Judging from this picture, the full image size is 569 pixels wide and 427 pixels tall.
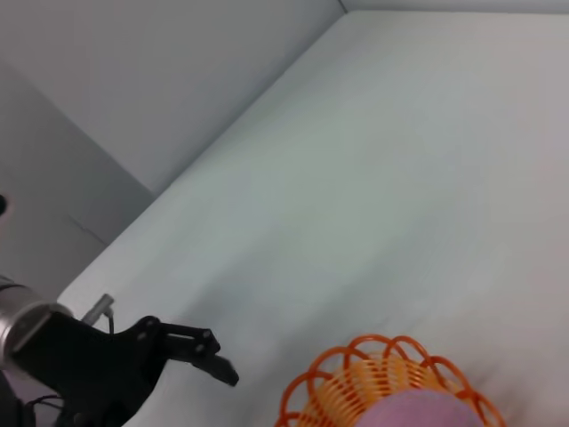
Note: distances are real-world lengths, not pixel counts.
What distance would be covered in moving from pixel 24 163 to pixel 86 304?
0.469 m

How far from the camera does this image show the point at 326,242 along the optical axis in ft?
1.572

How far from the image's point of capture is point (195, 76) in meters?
0.769

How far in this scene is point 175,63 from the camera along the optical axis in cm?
75.3

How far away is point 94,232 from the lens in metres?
1.145

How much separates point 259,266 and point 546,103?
0.284 m

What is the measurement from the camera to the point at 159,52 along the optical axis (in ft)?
2.427

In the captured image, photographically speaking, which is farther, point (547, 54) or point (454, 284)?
point (547, 54)

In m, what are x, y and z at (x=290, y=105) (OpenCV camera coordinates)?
(0.000, -0.145, 0.713)

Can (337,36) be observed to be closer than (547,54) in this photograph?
No

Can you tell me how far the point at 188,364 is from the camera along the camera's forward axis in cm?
48.1

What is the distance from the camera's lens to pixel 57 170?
104.3cm

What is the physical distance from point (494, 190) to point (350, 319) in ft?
0.473

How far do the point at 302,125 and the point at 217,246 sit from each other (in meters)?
0.185

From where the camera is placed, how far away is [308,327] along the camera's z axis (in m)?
0.424

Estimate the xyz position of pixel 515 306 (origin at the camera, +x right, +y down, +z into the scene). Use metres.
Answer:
(0.137, 0.056, 0.332)

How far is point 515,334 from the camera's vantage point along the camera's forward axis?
1.047 feet

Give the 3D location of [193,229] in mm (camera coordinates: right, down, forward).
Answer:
(-116, 18, 644)

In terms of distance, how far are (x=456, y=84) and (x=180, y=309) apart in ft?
1.156

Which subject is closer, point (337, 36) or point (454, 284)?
point (454, 284)

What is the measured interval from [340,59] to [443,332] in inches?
18.14

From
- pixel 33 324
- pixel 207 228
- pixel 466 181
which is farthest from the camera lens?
pixel 207 228

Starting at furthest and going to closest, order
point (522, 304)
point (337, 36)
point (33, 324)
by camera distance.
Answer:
point (337, 36) > point (33, 324) > point (522, 304)
